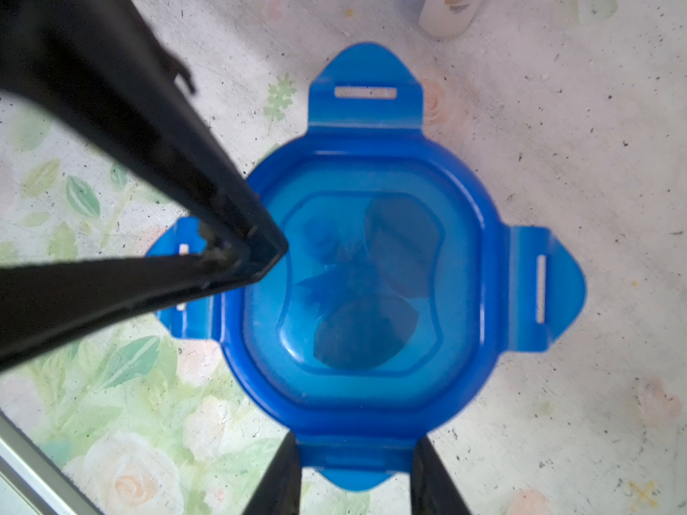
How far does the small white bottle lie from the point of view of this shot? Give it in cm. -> 23
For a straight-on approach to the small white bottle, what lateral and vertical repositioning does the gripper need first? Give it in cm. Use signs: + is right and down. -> [7, -15]
